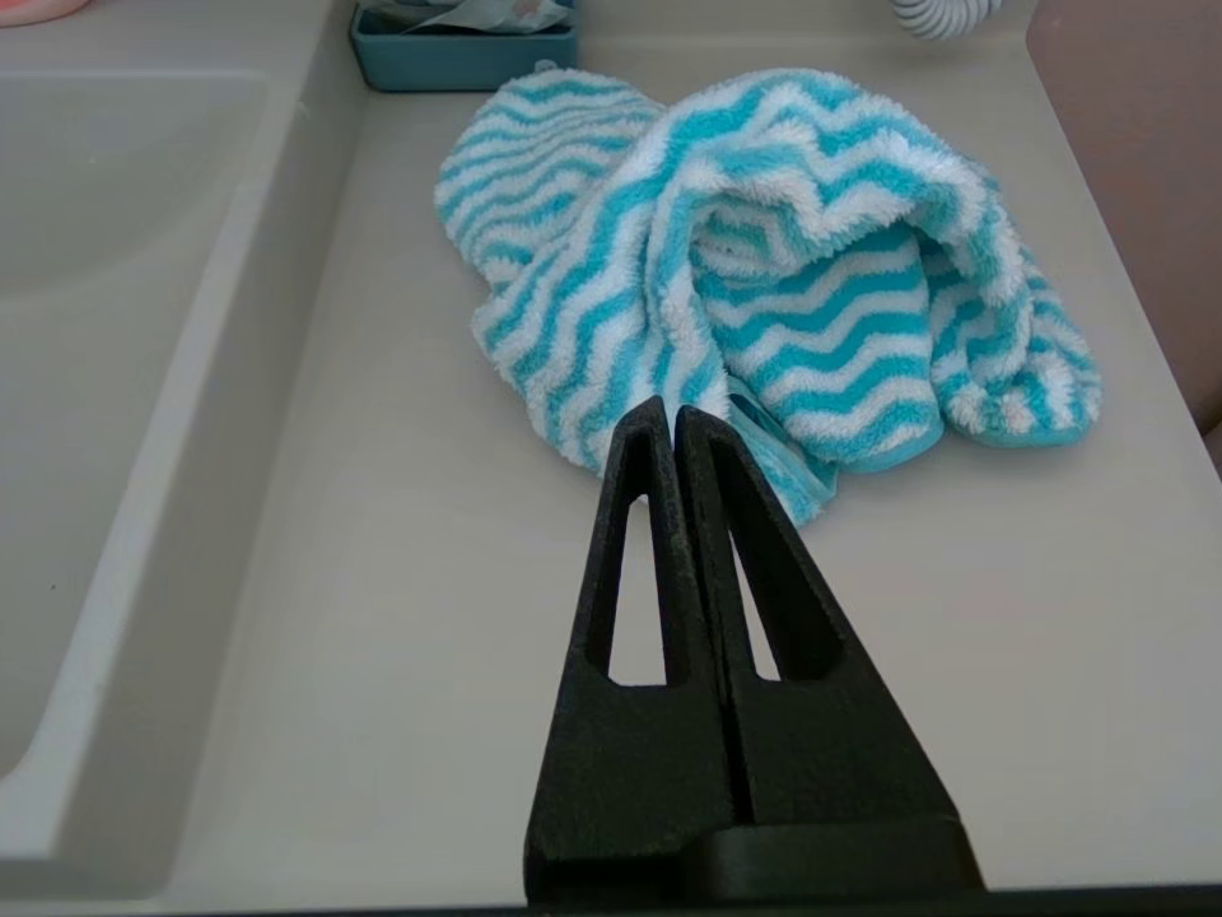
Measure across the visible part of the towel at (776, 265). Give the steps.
True size ≈ 18.2 cm
Edges: (486, 354), (999, 197)
Size in the image = √((999 − 486)² + (354 − 197)²) = 536 px
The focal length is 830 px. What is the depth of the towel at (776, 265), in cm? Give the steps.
Distance = focal length × true size / size in the image = 830 × 18.2 / 536 = 28.2 cm
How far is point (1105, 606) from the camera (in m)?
0.286
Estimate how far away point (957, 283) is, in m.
0.289
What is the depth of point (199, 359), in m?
0.278
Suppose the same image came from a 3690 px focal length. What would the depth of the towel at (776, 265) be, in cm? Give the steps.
Distance = focal length × true size / size in the image = 3690 × 18.2 / 536 = 125.3 cm
